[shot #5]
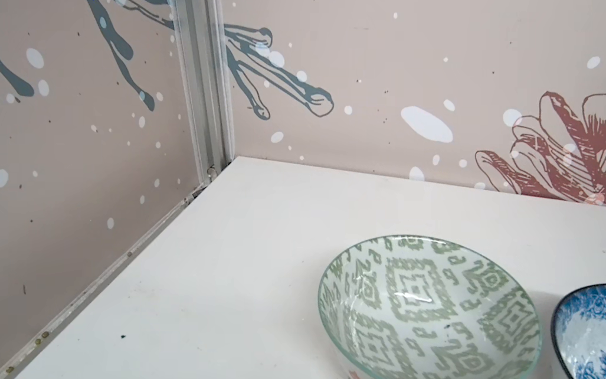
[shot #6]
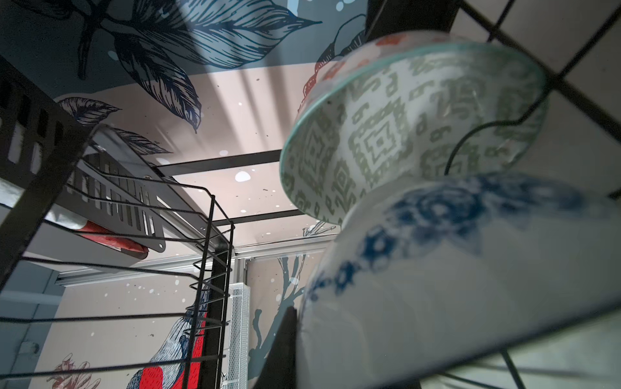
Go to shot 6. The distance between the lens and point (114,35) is 0.224 m.
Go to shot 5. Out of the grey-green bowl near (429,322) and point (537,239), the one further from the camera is point (537,239).
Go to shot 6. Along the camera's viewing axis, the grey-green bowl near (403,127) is 0.145 m out.
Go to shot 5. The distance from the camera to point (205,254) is 0.345 m.
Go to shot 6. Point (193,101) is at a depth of 0.294 m.
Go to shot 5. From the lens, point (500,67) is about 0.431 m away.
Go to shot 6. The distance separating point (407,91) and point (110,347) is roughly 0.940 m.
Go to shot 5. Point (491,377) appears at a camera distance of 0.216 m.
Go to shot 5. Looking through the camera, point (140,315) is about 0.286 m away.
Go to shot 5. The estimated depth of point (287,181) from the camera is 0.460 m.
